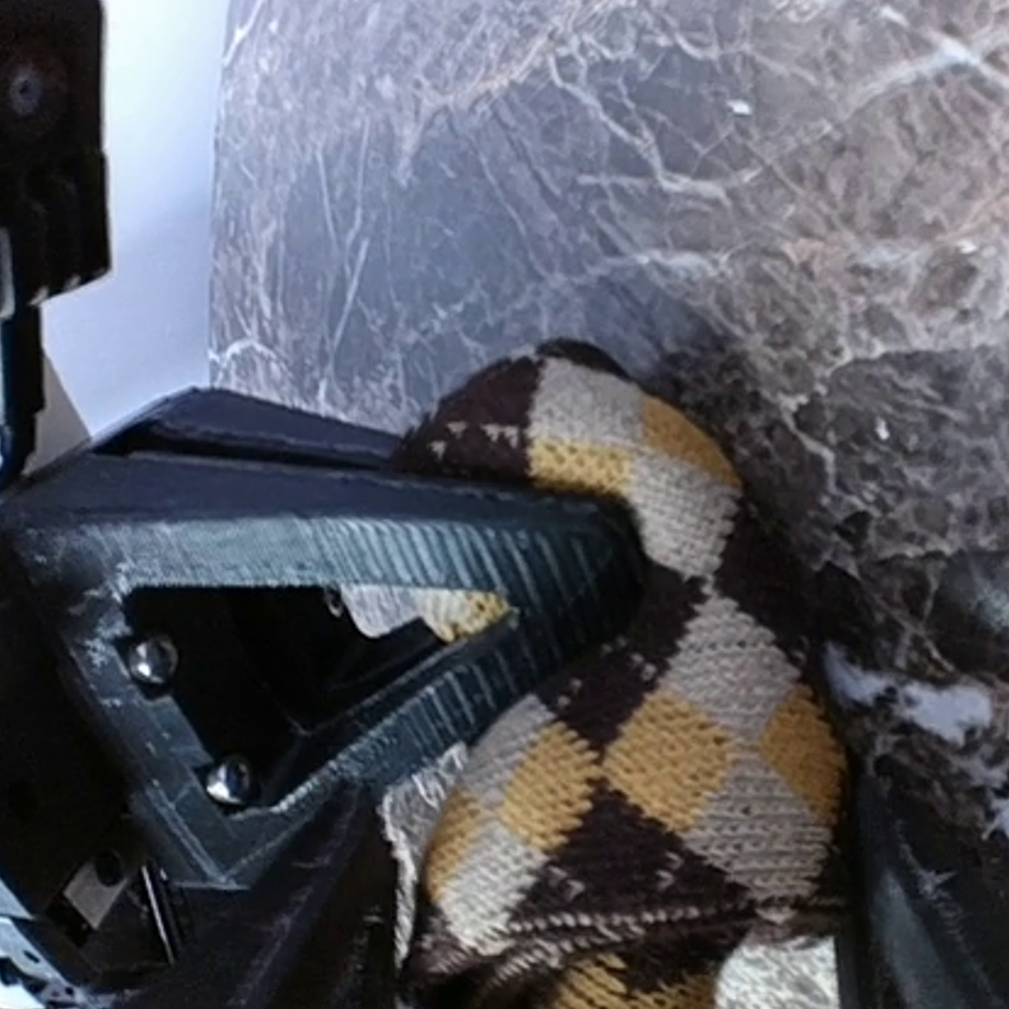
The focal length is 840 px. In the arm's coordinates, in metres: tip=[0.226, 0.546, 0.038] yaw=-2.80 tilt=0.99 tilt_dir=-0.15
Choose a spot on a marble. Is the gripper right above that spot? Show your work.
Marble: at (995, 201)
Going straight down, the gripper lands at: (615, 890)
Error right in the picture ≈ 0.036 m
Error up in the picture ≈ 0.078 m
Picture right, in the arm's axes = (cos(yaw), sin(yaw)) = (cos(-2.80), sin(-2.80)) = (-0.942, -0.335)
Picture up, in the arm's axes = (-sin(yaw), cos(yaw)) = (0.335, -0.942)
Move = error right × picture right + error up × picture up = 0.036 × (-0.942, -0.335) + 0.078 × (0.335, -0.942) = (-0.008, -0.086) m
New position = tip + move = (0.226, 0.546) + (-0.008, -0.086) = (0.218, 0.460) m
Distance to move = √((-0.008)² + (-0.086)²) = 0.086 m
Lined up (within 0.02 m)? 0.086 ≥ 0.02, so no
